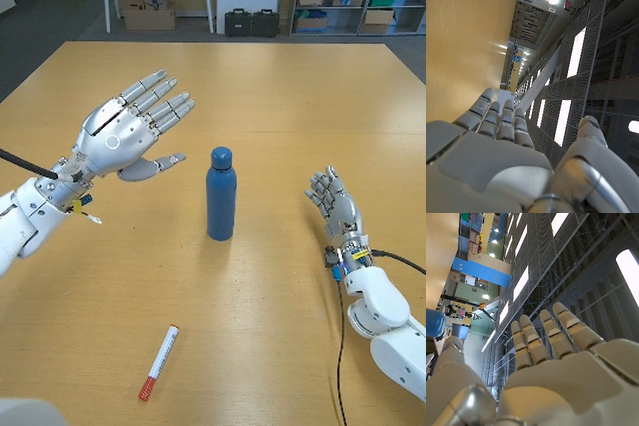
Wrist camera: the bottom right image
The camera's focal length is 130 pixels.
Operator: Find the depth of the spot at pixel (504, 357).
Robot: 6.00 meters.
Operator: In the actual world, the spot at pixel (629, 311) is how far from the spot at pixel (504, 357)?
Robot: 4.76 meters.
Operator: Could you estimate how far the spot at pixel (478, 364) is from the camera?
Robot: 5.42 meters.
